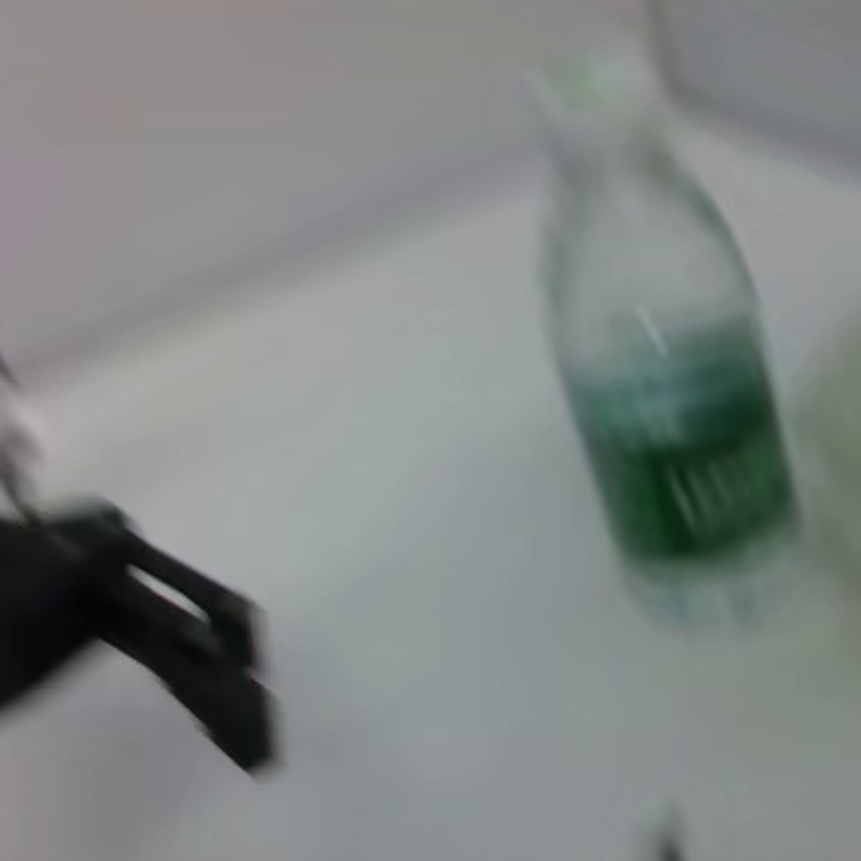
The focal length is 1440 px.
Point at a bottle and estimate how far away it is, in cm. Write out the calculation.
Position in the image: (656, 340)
Opposite edges: (589, 61), (728, 620)
Size in the image = sqrt((728 - 589)^2 + (620 - 61)^2) = 576 px
Actual size: about 17.1 cm
Distance from the camera = focal length * actual size / size in the image = 1440 * 17.1 / 576 = 42.8 cm
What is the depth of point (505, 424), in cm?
60.0
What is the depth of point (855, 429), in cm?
44.4
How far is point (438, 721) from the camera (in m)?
0.457
